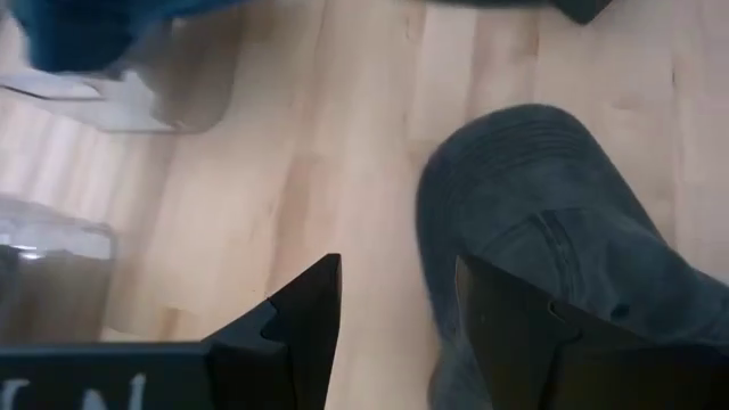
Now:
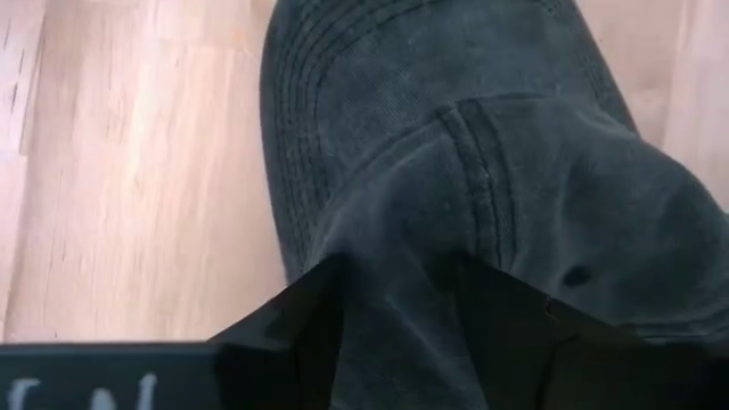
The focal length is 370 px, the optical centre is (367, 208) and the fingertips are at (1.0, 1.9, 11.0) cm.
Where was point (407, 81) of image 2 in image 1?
[512, 201]
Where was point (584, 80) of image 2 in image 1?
[614, 198]
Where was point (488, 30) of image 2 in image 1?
[555, 175]
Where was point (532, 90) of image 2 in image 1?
[582, 205]
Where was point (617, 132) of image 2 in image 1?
[631, 228]
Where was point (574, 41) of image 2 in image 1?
[606, 178]
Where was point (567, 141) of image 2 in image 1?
[603, 233]
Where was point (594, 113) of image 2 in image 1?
[619, 217]
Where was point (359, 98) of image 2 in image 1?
[485, 210]
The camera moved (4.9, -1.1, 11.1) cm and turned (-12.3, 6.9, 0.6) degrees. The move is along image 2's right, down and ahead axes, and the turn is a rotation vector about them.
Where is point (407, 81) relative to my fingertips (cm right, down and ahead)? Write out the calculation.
Match in image 1: (512, 201)
Lens distortion: small
Without the rotation = (512, 201) rotated by (12.3, -6.9, -0.6) degrees = (465, 120)
Parallax in x = 465 − 407 = 58 px
Pixels from centre = 465 − 367 = 98 px
Depth = (focal length × move right − pixels from centre × move ahead) / parallax = (370 × 4.9 − 98 × 11.1) / 58 = (1813 − 1087.8) / 58 = 725.2 / 58 = 12.5 cm
Right of the camera = (x − centre x) × depth / focal length = (407 − 367) × 12.5 / 370 = 1.4 cm
Down from the camera = (y − centre y) × depth / focal length = (81 − 208) × 12.5 / 370 = -4.3 cm
Offset = (right, down, depth) − fingertips = (1.4, -4.3, 12.5) − (1.0, 1.9, 11.0) = (0.4, -6.2, 1.5) cm
Would the fingertips close on that exact spot? no
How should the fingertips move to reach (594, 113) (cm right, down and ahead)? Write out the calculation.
Match in image 1: (619, 217)
Lens distortion: small, but the parallax is too slight for a reliable depth
Estimated depth ≈ 11.7 cm
Right of the camera = (x − centre x) × depth / focal length = (594 − 367) × 11.7 / 370 = 7.2 cm
Down from the camera = (y − centre y) × depth / focal length = (113 − 208) × 11.7 / 370 = -3.0 cm
Offset = (right, down, depth) − fingertips = (7.2, -3.0, 11.7) − (1.0, 1.9, 11.0) = (6.2, -4.9, 0.7) cm
Would the fingertips close on that exact spot? no
